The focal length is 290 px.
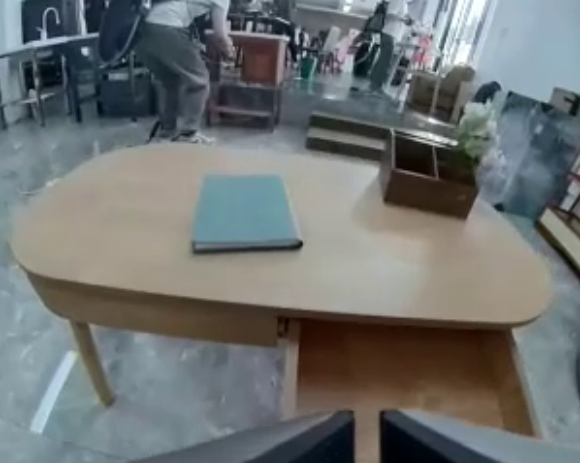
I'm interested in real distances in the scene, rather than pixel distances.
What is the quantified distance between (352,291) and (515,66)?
3.340 m

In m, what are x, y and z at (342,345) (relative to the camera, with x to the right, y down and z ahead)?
(0.073, 0.168, 0.403)

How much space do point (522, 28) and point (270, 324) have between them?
11.930ft

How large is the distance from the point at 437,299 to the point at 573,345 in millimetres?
1042

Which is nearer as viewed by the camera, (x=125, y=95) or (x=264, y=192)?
(x=264, y=192)

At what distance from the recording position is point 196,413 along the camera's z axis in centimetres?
61.2

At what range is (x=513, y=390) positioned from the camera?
302 mm

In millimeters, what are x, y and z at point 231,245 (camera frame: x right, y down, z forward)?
(-79, 18, 401)

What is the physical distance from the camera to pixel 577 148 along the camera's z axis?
132.0 centimetres

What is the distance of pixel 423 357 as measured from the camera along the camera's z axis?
0.387 meters

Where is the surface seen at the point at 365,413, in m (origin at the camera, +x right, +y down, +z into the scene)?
(0.091, 0.241, 0.332)

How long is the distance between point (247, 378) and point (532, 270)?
0.694 meters

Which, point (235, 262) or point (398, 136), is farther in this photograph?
point (398, 136)

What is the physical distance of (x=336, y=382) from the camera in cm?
36.4

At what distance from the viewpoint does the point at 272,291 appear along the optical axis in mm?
345

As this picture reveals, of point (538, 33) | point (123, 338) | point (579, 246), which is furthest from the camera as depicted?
point (538, 33)

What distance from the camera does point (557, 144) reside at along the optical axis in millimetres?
1359

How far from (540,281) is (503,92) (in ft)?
10.011

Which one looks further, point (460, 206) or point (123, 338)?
point (123, 338)

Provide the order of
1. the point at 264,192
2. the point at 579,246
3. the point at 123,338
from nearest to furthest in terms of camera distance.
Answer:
the point at 264,192, the point at 123,338, the point at 579,246

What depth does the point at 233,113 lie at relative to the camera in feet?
8.289

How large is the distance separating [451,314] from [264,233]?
27.7 cm

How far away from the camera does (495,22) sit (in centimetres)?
260.1
